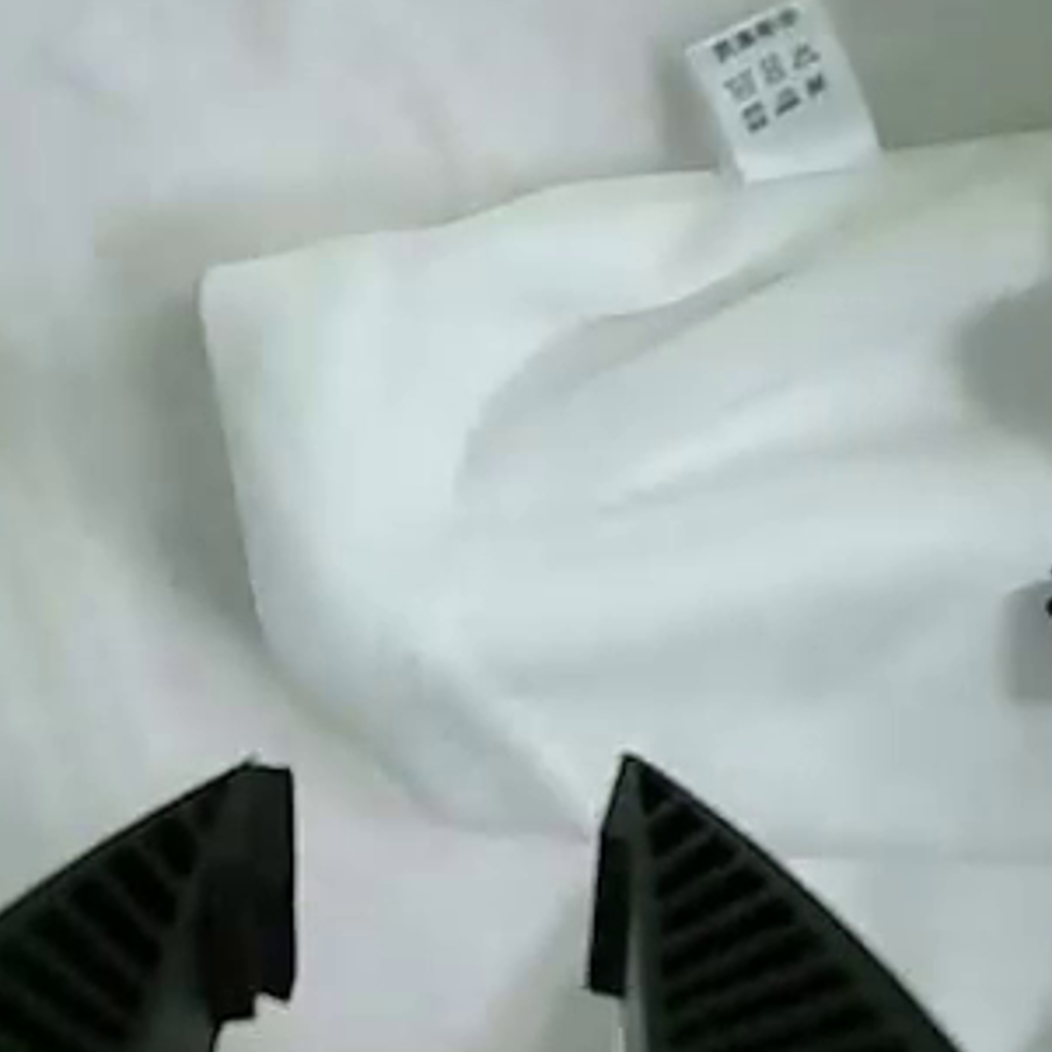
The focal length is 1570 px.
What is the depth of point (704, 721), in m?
0.19
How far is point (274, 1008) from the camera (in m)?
0.21
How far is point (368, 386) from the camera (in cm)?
17.0
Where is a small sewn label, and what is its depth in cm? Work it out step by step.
Pixel: (774, 78)
Endpoints: (745, 19), (822, 172)
Size in the image = √((822 - 745)² + (172 - 19)²) = 171 px
True size ≈ 1.7 cm
Depth = focal length · true size / size in the image = 1570 · 1.7 / 171 = 15.6 cm
